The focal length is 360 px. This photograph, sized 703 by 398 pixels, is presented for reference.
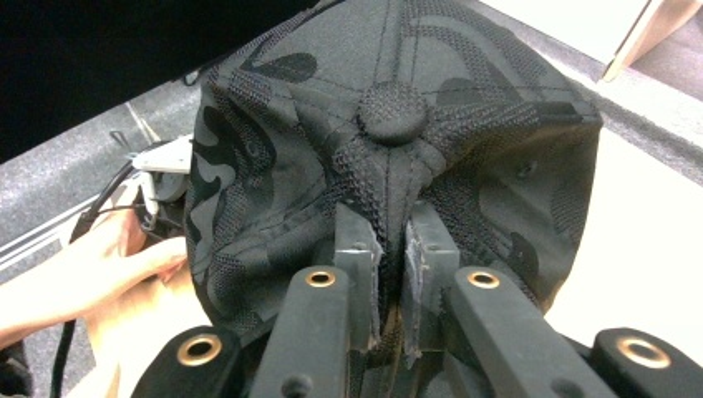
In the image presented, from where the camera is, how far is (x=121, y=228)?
30.5 centimetres

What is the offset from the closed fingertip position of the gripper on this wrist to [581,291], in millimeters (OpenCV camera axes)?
(211, 82, 230)

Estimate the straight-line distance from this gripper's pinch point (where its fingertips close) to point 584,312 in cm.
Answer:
31.7

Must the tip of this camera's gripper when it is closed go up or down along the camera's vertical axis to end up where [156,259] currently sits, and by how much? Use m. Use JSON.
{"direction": "down", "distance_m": 0.045}

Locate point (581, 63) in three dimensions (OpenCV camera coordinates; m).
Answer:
(0.847, -0.496, 1.317)

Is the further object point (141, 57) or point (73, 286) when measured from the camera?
point (141, 57)

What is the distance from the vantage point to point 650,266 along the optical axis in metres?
0.351

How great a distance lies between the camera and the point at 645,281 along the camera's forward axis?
34.4 cm

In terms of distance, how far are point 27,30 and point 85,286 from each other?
3.473 feet

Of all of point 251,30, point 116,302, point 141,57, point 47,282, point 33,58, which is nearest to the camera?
point 47,282

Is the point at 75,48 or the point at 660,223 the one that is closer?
the point at 660,223

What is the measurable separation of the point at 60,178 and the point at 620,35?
1.972 metres

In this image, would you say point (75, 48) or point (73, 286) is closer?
point (73, 286)

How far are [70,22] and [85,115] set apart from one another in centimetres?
31.9

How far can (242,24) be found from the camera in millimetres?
1352

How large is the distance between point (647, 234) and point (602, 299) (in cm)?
9.6

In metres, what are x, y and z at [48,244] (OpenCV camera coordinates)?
(-0.959, 0.146, 1.136)

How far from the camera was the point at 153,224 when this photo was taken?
0.988 feet

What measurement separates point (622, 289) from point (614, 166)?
15.4cm

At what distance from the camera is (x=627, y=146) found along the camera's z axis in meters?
0.432

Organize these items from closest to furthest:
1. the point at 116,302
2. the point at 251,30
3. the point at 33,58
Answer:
the point at 116,302, the point at 33,58, the point at 251,30

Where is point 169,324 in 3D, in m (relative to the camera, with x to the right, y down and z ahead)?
(-0.180, 0.125, 0.356)

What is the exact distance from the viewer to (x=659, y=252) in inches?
14.10

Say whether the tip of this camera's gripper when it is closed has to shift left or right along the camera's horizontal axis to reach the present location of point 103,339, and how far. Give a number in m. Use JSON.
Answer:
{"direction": "left", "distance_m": 0.251}

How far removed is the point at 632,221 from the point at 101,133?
1.633m

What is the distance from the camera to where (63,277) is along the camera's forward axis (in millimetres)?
287

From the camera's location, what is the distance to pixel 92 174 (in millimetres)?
1276
